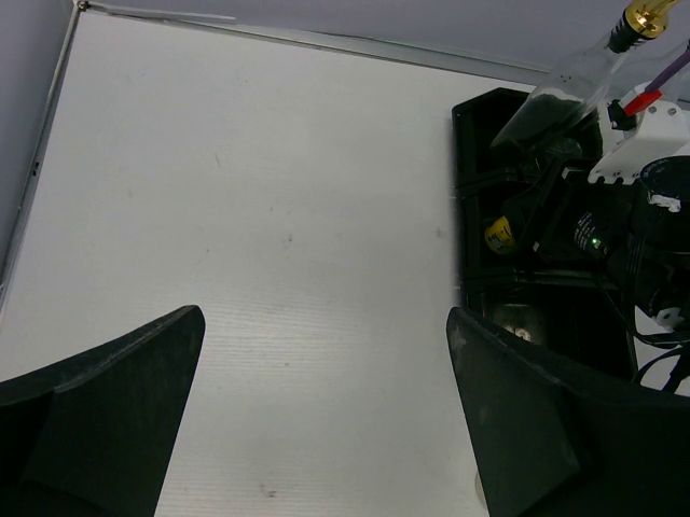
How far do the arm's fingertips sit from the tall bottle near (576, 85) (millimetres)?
384 millimetres
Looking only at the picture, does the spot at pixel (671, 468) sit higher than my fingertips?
No
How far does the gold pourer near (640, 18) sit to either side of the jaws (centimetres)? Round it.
Right: 24 centimetres
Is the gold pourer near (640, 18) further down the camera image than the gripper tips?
No
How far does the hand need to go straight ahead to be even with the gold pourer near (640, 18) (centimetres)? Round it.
28 centimetres
